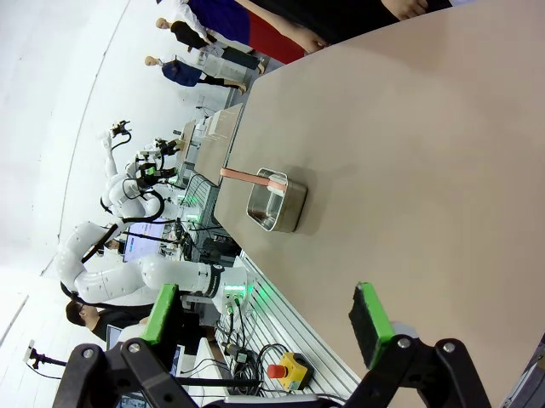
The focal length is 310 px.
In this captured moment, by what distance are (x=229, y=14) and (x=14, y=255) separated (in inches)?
182.84

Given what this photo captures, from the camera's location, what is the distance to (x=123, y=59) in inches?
152.91

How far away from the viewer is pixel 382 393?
7.3 centimetres

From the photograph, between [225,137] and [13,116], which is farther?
[13,116]

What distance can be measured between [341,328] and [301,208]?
272mm

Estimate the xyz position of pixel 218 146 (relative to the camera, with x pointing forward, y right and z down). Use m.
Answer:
(2.267, -0.416, -0.479)

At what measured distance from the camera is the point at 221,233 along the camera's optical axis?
2.27 meters

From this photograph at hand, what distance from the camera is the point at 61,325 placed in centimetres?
285.7

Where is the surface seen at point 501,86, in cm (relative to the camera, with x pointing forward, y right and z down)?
(28.9, 28.5, -15.5)

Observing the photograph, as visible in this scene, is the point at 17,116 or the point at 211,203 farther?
the point at 17,116

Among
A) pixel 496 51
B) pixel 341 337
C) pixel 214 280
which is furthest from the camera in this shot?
pixel 214 280

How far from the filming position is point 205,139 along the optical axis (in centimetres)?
269.3

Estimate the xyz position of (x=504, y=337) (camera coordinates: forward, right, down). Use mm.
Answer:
(236, 239, 131)

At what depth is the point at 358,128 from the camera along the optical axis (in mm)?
543

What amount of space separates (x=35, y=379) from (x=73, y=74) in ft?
13.32

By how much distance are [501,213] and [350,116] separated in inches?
14.35

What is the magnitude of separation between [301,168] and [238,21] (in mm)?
2053

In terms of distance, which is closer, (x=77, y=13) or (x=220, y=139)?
(x=220, y=139)

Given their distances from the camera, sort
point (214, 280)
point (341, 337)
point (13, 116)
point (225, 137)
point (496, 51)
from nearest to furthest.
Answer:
point (496, 51) < point (341, 337) < point (214, 280) < point (225, 137) < point (13, 116)

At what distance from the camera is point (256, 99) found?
111.6 centimetres

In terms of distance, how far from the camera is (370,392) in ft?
0.25

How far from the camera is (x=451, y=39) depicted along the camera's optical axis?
1.209ft

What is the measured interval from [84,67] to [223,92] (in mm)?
2326
